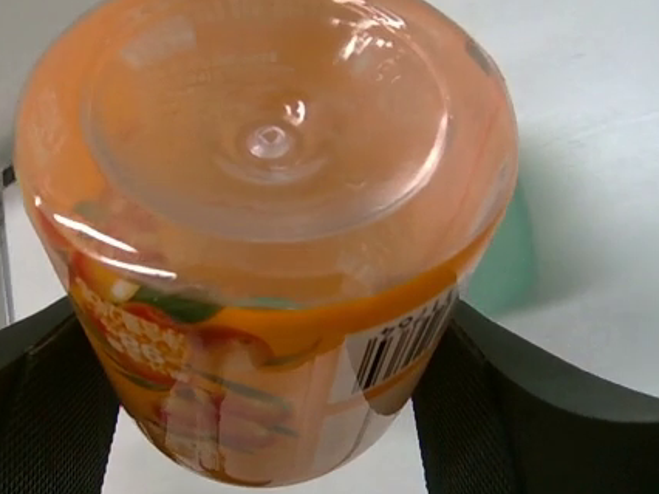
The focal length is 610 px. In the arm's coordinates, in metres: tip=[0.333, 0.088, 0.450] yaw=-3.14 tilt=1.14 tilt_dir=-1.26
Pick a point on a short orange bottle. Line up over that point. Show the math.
Short orange bottle: at (266, 137)
Going straight down, the gripper lands at: (574, 298)
Offset right in the picture: about 0.035 m (measured parallel to the ground, though from here the point appears left of the landing spot)
Offset up in the picture: about 0.018 m
Picture right, in the arm's axes = (cos(yaw), sin(yaw)) = (cos(-3.14), sin(-3.14)) = (-1.000, -0.002)
Picture up, in the arm's axes = (-sin(yaw), cos(yaw)) = (0.002, -1.000)
Move = offset right * picture right + offset up * picture up = 0.035 * (-1.000, -0.002) + 0.018 * (0.002, -1.000) = (-0.035, -0.018) m
Target = tip + move = (0.333, 0.088) + (-0.035, -0.018) = (0.298, 0.070) m
Distance to move = sqrt((-0.035)^2 + (-0.018)^2) = 0.039 m
Lined up to begin with (within 0.02 m)? 0.039 >= 0.02, so no
